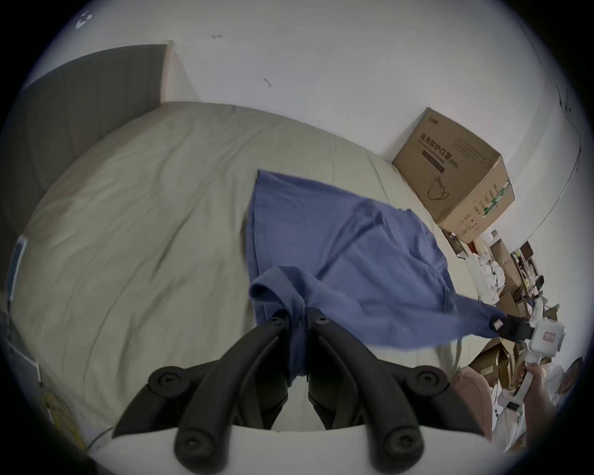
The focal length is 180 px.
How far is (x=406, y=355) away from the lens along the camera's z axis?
225 millimetres

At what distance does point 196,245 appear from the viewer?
0.754 ft

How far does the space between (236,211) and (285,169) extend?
204 millimetres

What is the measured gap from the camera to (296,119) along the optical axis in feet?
2.74

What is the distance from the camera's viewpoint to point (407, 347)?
0.758 ft

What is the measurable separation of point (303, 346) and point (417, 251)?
1.438 ft

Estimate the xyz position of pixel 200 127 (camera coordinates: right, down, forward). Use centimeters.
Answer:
(-32.6, -37.2, 45.5)

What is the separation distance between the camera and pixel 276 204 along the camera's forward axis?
32.8cm

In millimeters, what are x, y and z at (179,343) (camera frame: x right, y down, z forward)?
(-135, 121, 149)

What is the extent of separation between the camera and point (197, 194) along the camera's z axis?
28.4 cm

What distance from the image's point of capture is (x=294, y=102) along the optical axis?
758 millimetres

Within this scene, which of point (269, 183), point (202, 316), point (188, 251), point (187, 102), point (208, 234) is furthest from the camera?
point (187, 102)

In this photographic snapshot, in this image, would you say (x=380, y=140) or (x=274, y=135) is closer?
(x=274, y=135)

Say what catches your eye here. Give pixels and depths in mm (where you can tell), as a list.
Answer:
- pale green bed sheet (129, 240)
- grey padded headboard (81, 105)
- blue short-sleeved shirt (346, 258): 298 mm

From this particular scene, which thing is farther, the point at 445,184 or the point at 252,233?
the point at 445,184

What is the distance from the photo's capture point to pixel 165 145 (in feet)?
1.13

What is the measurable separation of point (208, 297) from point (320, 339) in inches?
6.87

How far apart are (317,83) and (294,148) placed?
0.53 m
